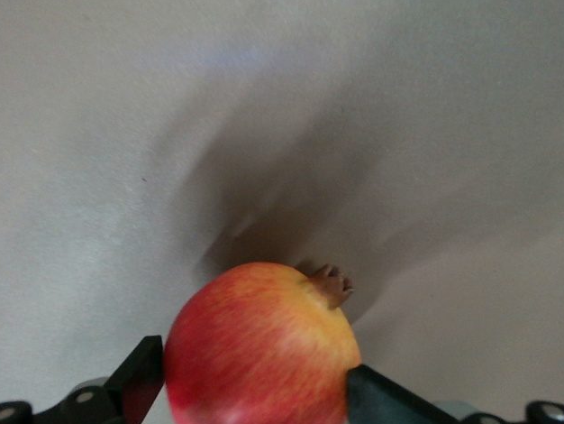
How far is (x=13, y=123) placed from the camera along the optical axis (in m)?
0.14

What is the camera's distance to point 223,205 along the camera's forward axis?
0.500ft

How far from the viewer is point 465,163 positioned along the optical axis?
0.476 feet

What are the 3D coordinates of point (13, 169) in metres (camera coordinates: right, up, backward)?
(-0.113, 0.018, -0.147)

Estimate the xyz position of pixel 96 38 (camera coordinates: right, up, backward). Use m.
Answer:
(-0.067, 0.063, -0.127)

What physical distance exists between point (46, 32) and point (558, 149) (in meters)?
0.20

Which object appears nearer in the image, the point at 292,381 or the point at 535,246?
the point at 292,381

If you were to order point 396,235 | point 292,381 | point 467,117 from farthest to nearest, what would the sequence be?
1. point 396,235
2. point 467,117
3. point 292,381

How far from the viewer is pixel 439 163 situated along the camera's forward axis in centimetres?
14.5

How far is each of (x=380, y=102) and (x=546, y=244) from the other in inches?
4.23

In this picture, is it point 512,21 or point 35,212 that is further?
point 35,212

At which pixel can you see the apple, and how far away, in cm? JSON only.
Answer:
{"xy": [262, 348], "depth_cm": 11.9}

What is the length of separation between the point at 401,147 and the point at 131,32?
0.365 ft

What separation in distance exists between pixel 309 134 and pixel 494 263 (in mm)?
110

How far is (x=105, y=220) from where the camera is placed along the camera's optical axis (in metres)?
0.16

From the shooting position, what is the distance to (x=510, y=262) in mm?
165

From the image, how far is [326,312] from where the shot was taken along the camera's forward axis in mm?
135

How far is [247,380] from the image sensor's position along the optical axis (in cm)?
11.6
